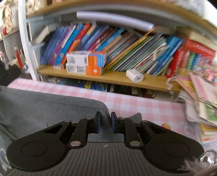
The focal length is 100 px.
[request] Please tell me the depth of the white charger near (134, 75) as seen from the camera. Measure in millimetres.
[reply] It's 325 millimetres away.
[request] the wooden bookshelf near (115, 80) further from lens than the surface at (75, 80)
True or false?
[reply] false
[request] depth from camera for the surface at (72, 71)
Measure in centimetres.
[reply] Around 37.8 centimetres.
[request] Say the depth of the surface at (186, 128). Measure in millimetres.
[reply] Looks like 223 millimetres.
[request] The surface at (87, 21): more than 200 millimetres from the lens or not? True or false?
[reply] true
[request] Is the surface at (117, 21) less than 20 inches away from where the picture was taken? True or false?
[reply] true
